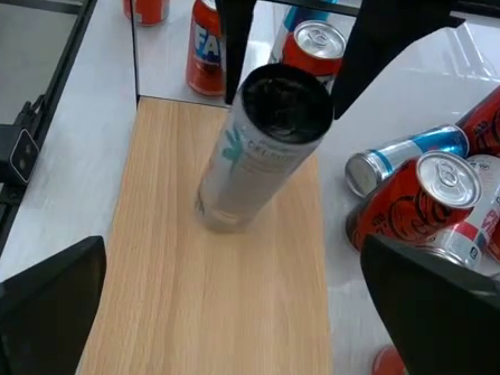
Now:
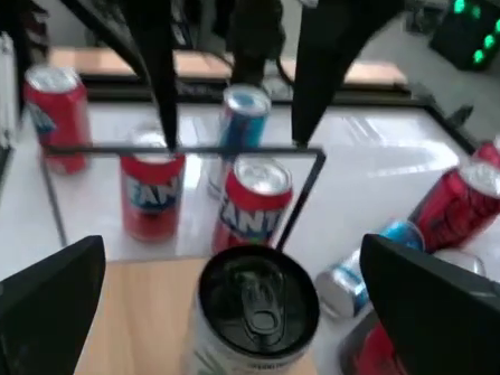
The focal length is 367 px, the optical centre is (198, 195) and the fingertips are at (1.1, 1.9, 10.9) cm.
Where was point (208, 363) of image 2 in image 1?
[232, 138]
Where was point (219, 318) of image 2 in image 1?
[252, 104]
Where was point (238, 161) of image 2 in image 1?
[299, 27]
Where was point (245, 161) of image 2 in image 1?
[306, 27]
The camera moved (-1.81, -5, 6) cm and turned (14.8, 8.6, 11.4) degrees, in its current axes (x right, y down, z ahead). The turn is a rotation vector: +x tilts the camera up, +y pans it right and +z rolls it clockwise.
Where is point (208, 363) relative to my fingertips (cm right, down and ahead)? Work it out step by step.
In image 1: (232, 138)
Lens distortion: small
With the camera's turn undone = (232, 138) rotated by (-14.8, -8.6, -11.4) degrees = (174, 233)
Shift in y = 233 - 363 = -130 px
Pixels from centre = 233 - 195 = 38 px
Depth = (focal length * move down - pixels from centre * move ahead) / shift = (367 * (-5) - 38 * 6) / (-130) = (-1835 - 228) / (-130) = -2063 / (-130) = 15.9 cm
Right of the camera = (x - centre x) * depth / focal length = (208 - 198) * 15.9 / 367 = 0.4 cm
Down from the camera = (y - centre y) * depth / focal length = (363 - 195) * 15.9 / 367 = 7.3 cm
Offset = (right, down, depth) - fingertips = (0.4, 7.3, 15.9) - (1.1, 1.9, 10.9) = (-0.7, 5.4, 5.0) cm
Is that point where the fingertips would close? no
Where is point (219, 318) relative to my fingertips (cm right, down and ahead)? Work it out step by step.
In image 1: (252, 104)
Lens distortion: small
With the camera's turn undone = (252, 104) rotated by (-14.8, -8.6, -11.4) degrees = (187, 197)
Shift in y = 197 - 318 = -121 px
Pixels from centre = 197 - 195 = 2 px
Depth = (focal length * move down - pixels from centre * move ahead) / shift = (367 * (-5) - 2 * 6) / (-121) = (-1835 - 12) / (-121) = -1847 / (-121) = 15.3 cm
Right of the camera = (x - centre x) * depth / focal length = (219 - 198) * 15.3 / 367 = 0.9 cm
Down from the camera = (y - centre y) * depth / focal length = (318 - 195) * 15.3 / 367 = 5.1 cm
Offset = (right, down, depth) - fingertips = (0.9, 5.1, 15.3) - (1.1, 1.9, 10.9) = (-0.2, 3.2, 4.4) cm
Is that point where the fingertips would close? no
